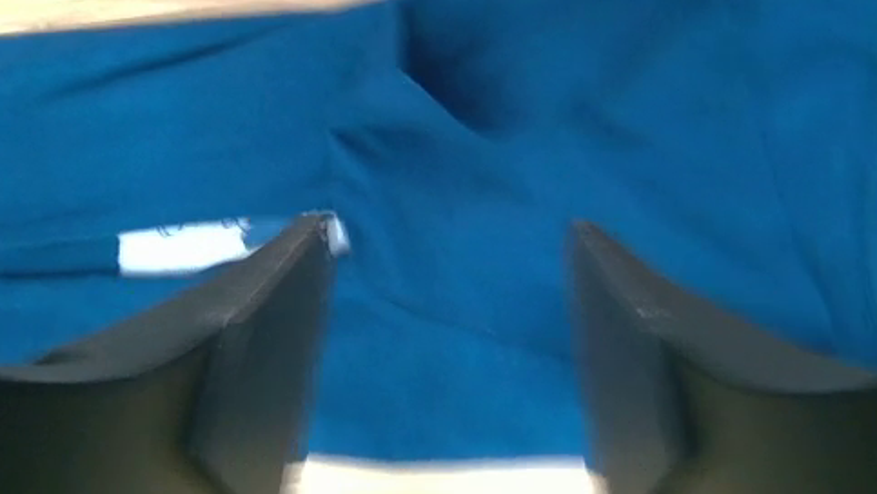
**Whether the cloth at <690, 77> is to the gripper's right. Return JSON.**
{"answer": true}

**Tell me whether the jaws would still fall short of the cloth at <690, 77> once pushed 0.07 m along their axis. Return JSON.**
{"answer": true}

